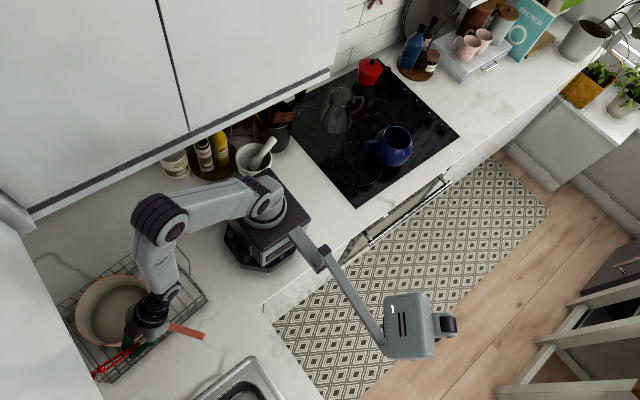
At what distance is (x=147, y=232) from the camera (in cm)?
55.9

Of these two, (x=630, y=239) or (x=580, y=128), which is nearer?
(x=580, y=128)

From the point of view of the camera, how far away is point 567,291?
7.540 ft

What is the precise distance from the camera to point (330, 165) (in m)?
1.363

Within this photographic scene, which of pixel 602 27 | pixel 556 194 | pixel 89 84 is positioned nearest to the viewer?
pixel 89 84

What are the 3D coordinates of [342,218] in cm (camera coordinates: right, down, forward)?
(7.7, 6.3, 127.7)

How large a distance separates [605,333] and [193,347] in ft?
5.835

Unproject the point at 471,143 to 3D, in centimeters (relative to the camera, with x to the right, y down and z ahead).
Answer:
(61.5, -22.9, 152.2)

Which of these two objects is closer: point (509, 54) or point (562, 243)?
point (509, 54)

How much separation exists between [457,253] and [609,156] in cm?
121.0

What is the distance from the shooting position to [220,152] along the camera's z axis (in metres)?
1.211

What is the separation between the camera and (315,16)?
0.763m

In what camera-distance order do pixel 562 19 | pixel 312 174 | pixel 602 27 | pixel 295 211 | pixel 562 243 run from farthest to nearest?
pixel 562 243 → pixel 562 19 → pixel 602 27 → pixel 312 174 → pixel 295 211

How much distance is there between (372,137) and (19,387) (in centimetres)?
126.8

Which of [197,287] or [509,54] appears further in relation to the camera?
[509,54]

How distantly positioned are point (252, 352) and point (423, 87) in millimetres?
1260

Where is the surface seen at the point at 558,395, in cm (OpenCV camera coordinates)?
(98.0, 80.3, 154.0)

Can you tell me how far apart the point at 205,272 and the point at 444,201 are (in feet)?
5.861

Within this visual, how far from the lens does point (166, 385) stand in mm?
976

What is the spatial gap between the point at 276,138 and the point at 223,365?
2.350ft

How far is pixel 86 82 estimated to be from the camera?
0.551 meters

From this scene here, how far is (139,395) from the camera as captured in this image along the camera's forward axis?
95.7 cm

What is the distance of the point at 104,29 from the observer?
0.509 meters
